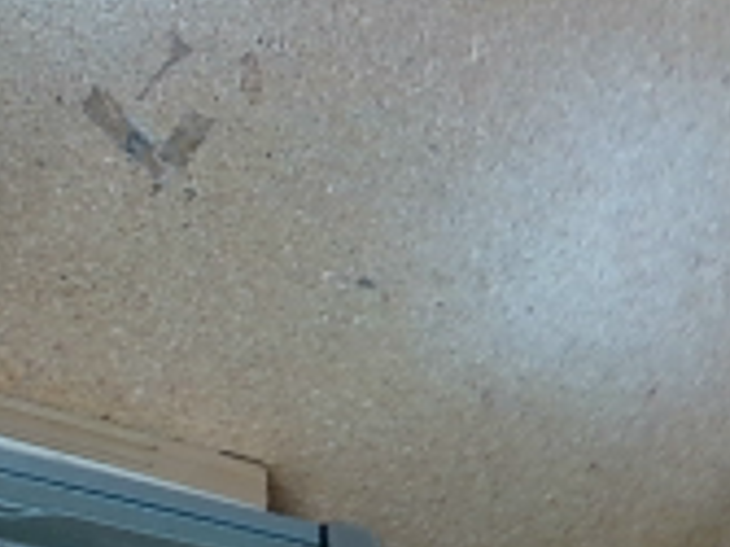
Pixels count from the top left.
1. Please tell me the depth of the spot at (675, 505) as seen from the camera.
54.3 centimeters
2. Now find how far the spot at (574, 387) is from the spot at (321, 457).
10.6 centimeters
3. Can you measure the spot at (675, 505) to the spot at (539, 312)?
9.8 centimeters
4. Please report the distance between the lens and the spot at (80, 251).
51.5 centimeters
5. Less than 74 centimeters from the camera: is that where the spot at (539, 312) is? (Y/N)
Y
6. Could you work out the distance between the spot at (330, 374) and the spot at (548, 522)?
10.9 centimeters
